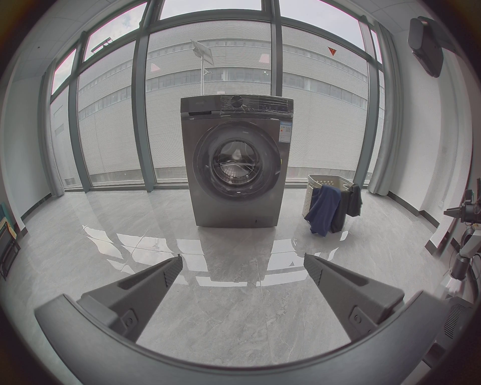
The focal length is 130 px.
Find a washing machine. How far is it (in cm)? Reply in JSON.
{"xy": [236, 138], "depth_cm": 64.5}
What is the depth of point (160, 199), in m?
1.268
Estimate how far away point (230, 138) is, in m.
0.647
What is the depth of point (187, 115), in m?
0.579
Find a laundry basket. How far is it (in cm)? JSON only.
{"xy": [313, 183], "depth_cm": 86.0}
